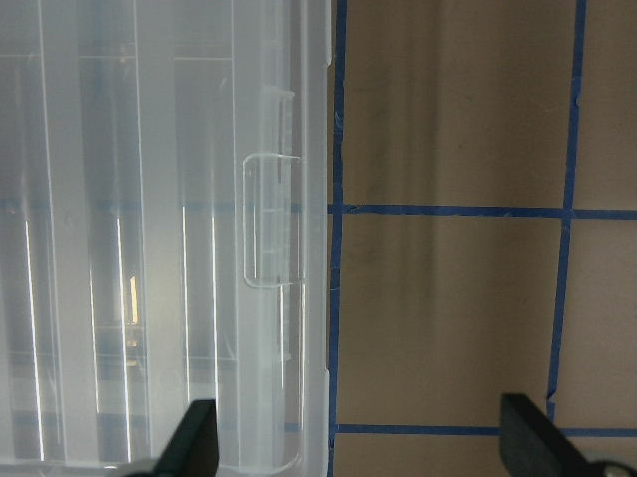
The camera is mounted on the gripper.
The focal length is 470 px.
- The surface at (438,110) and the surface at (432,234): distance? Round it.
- 12 cm.
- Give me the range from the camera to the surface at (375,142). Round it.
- 47 cm.
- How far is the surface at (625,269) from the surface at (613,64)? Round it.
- 21 cm.
